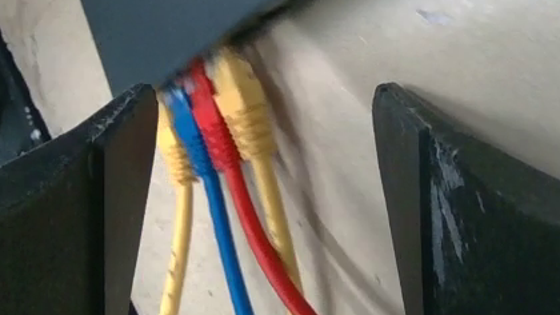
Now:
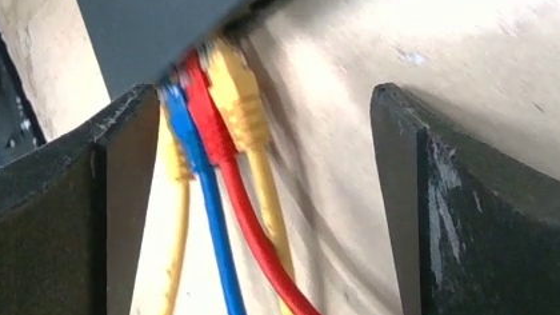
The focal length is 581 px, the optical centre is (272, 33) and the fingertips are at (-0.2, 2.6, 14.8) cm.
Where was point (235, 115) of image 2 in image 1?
[241, 123]
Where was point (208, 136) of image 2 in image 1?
[213, 142]
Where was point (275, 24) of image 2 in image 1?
[282, 34]
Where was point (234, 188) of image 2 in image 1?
[238, 194]
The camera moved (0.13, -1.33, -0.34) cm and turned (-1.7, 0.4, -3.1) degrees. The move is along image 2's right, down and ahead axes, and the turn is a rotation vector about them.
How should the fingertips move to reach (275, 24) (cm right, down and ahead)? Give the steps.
In image 1: (282, 34)
Lens distortion: small
With the camera's turn undone = (282, 34) rotated by (1.7, -0.4, 3.1) degrees = (278, 17)
Shift in y = 17 − 24 = -7 px, too small to triangulate
Depth by eye ≈ 18.1 cm
Right of the camera = (x − centre x) × depth ÷ focal length = (275 − 272) × 18.1 ÷ 581 = 0.1 cm
Down from the camera = (y − centre y) × depth ÷ focal length = (24 − 33) × 18.1 ÷ 581 = -0.3 cm
Offset = (right, down, depth) − fingertips = (0.1, -0.3, 18.1) − (-0.2, 2.6, 14.8) = (0.3, -2.9, 3.3) cm
Between the fingers? no
